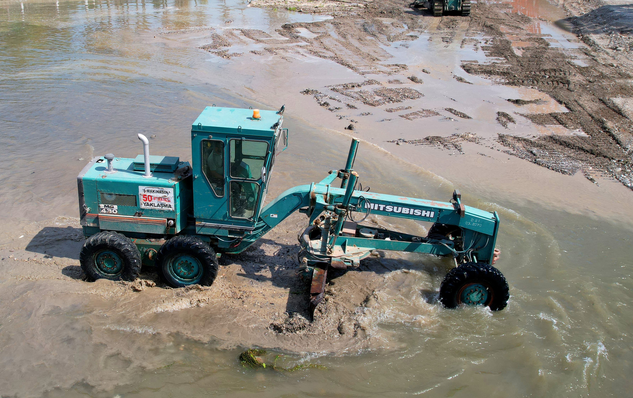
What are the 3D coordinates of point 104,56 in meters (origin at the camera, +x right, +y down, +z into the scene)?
(-8.09, -5.47, 20.30)

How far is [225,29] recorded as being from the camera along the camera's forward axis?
82.9 feet

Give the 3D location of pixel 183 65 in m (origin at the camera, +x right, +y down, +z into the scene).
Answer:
(-4.79, -4.83, 19.18)

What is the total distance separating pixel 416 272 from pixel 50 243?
5.69 metres

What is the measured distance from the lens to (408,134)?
13281mm

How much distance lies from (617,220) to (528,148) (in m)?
3.22

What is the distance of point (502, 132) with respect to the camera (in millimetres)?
13440

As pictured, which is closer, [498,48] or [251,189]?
[251,189]

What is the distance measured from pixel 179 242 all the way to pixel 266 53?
15.2 meters

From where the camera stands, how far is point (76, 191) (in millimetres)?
10106

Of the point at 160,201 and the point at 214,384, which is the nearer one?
the point at 214,384

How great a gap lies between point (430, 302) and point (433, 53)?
1585 cm

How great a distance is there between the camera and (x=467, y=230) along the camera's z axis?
7.31 metres

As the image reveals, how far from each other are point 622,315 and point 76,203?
29.4 feet

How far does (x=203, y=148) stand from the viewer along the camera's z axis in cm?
665

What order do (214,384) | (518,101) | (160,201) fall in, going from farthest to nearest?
(518,101) > (160,201) > (214,384)

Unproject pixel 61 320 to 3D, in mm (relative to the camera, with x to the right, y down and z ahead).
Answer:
(-3137, 1490, 6636)

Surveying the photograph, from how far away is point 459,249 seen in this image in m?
7.55

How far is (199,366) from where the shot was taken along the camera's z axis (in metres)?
6.10

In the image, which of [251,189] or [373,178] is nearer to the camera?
[251,189]

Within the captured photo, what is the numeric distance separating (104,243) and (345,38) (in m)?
18.8

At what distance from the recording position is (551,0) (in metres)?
38.4

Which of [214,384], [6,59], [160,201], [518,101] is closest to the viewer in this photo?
[214,384]
